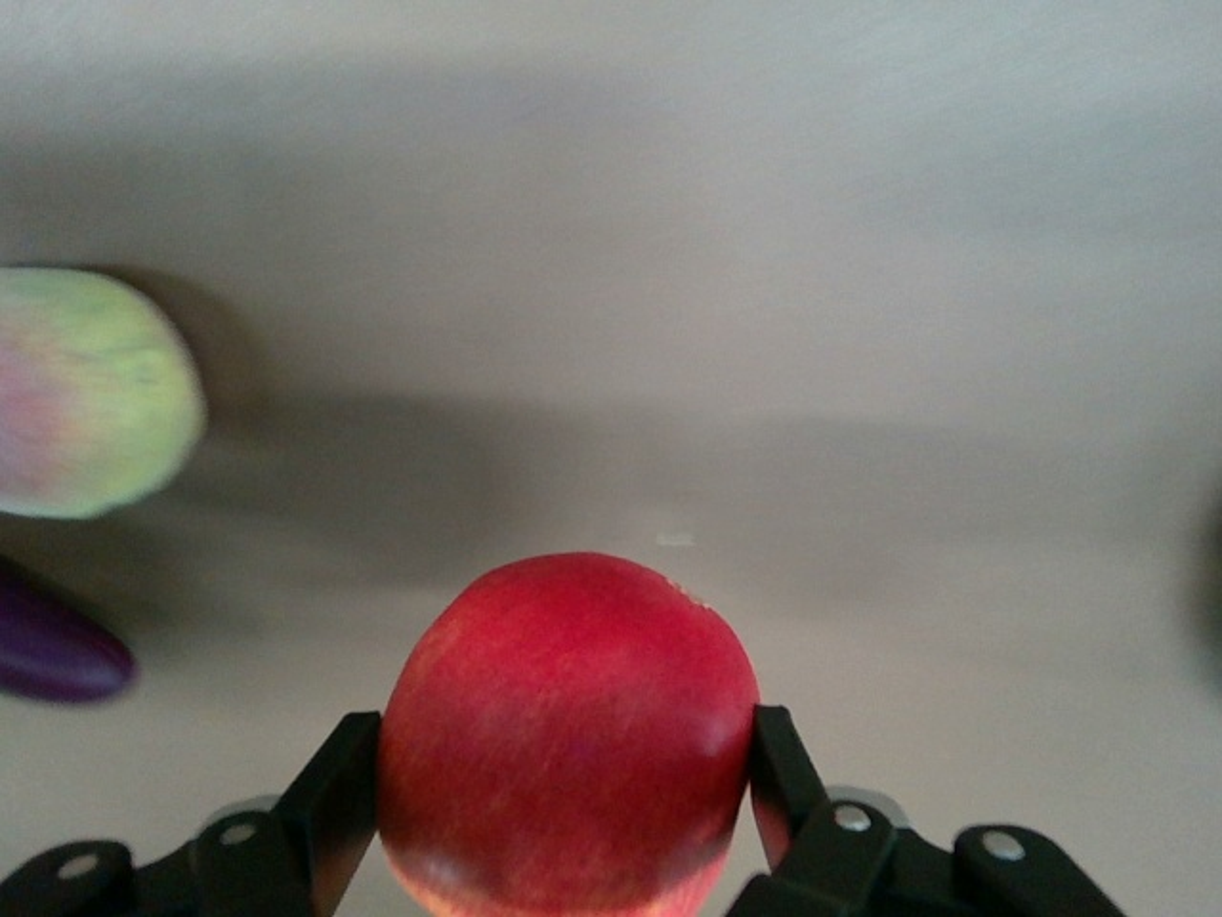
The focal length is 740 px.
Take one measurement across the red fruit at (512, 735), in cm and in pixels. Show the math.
Real size ≈ 6.8 cm
Opposite edges: (380, 735), (749, 735)
Apparent size = 749 − 380 = 369 px
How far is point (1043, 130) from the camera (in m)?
0.21
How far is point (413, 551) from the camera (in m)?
0.28
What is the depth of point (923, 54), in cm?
19.9
